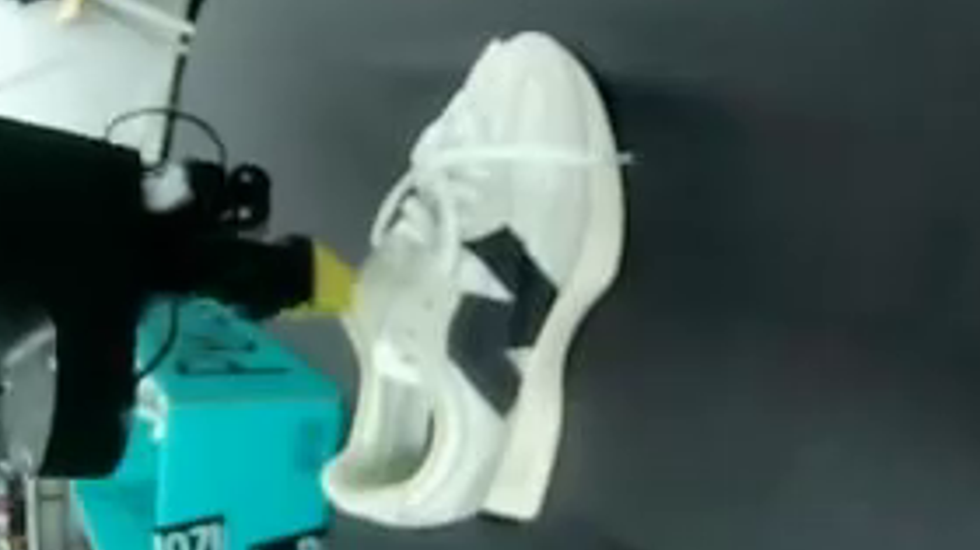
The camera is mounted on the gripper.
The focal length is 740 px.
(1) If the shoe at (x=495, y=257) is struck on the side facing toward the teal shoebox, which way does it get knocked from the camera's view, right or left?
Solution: right
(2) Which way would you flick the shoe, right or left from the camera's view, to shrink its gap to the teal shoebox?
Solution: left
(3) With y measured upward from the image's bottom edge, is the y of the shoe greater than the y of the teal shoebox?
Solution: yes
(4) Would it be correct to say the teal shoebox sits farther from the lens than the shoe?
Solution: yes
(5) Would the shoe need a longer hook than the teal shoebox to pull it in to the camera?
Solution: no
